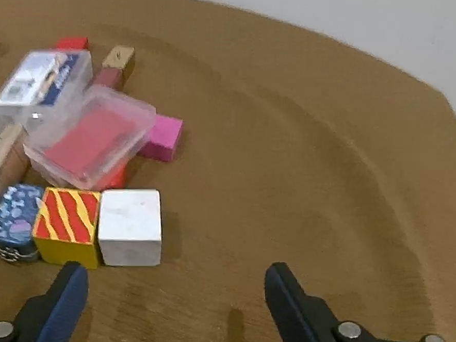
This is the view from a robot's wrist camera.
Input: which one is more distant the white cube or the pink block at pixel 164,136
1: the white cube
2: the pink block
Output: 2
Input: Tell me how wide the white cube is.
1: 0.033 meters
2: 0.016 meters
Output: 1
Input: What depth does the camera see the small blue patterned tin at?
1: 0.318 meters
2: 0.091 meters
3: 0.049 meters
4: 0.170 meters
Output: 4
